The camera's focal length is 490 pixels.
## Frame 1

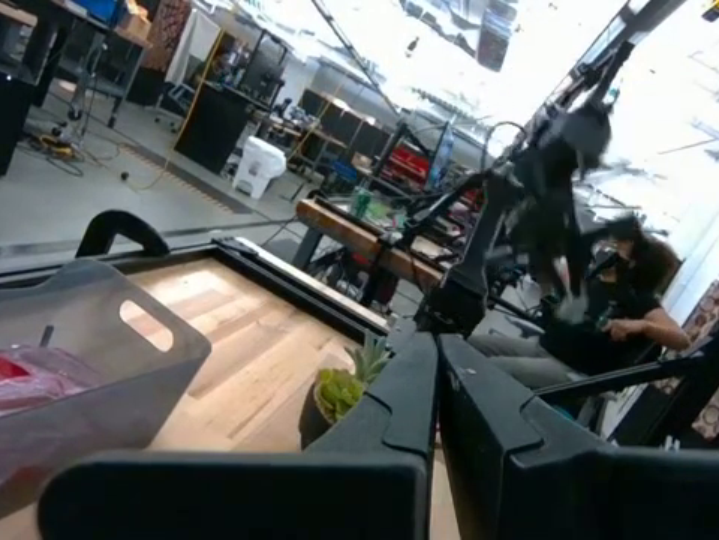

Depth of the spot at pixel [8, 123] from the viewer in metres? 2.83 m
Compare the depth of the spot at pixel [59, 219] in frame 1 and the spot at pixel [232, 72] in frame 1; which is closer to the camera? the spot at pixel [59, 219] in frame 1
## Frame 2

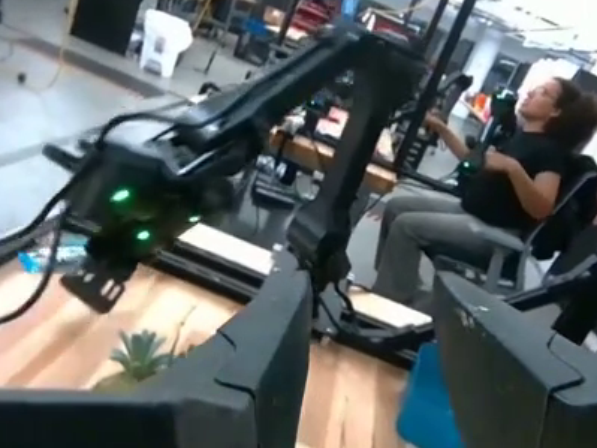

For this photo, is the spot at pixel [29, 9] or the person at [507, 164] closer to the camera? the person at [507, 164]
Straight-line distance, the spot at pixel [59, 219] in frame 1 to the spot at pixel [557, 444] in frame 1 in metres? 3.23 m
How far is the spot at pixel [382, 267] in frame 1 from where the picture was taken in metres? 1.80 m
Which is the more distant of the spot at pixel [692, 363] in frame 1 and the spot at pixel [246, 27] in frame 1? the spot at pixel [246, 27] in frame 1
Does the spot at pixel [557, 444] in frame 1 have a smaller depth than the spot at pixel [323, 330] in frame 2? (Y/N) Y
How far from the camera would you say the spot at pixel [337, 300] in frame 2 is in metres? 0.74 m
